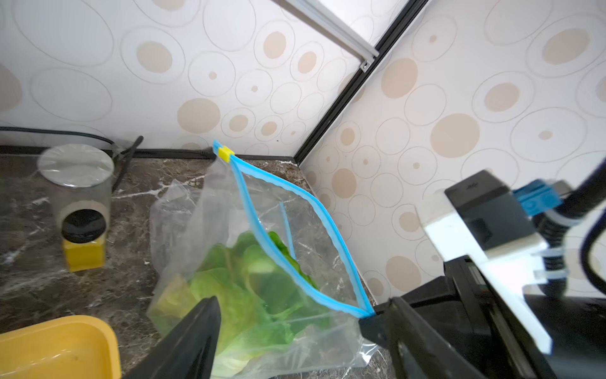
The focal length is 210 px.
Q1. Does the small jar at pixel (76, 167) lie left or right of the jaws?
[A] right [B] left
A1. [B] left

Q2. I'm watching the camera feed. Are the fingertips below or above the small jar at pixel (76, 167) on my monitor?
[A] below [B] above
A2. [A] below

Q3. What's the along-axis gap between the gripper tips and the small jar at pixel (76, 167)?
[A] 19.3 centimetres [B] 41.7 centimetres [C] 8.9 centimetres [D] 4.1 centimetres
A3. [A] 19.3 centimetres

